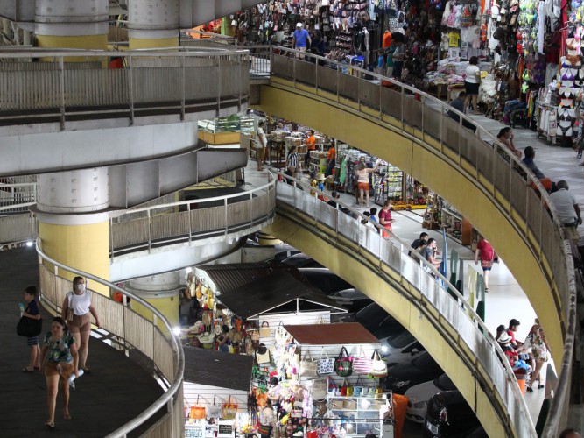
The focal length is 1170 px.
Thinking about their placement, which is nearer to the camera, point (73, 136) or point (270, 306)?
point (73, 136)

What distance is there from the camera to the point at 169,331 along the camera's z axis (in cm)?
1362

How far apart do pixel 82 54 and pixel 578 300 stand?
7.67 meters

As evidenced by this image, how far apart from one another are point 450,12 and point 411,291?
41.6 ft

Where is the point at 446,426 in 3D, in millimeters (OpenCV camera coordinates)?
(3035, 4079, 22948)

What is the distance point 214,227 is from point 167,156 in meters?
7.50

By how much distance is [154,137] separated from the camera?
19.5 metres

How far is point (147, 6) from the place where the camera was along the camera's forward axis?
2668 centimetres

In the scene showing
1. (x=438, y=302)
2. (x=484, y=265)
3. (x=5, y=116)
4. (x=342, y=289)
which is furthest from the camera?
(x=342, y=289)

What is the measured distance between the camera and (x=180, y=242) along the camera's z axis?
26.5 meters

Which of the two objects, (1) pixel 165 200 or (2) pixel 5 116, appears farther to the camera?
(1) pixel 165 200

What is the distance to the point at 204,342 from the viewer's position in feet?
90.3

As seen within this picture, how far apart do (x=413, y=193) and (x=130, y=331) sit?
21676 millimetres

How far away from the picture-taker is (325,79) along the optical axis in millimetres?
29339

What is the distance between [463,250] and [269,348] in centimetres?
666

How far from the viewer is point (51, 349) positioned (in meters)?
12.7

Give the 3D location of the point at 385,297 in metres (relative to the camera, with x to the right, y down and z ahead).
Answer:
(2.05, 1.71, 25.50)

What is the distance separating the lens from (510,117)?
28525 mm

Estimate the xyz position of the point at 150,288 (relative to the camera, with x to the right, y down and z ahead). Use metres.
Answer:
(-3.70, 1.82, 30.46)

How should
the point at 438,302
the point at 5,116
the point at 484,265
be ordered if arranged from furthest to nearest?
the point at 484,265, the point at 438,302, the point at 5,116

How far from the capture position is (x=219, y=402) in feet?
72.9

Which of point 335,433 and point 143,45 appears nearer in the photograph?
point 335,433

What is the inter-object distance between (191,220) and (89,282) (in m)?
7.22
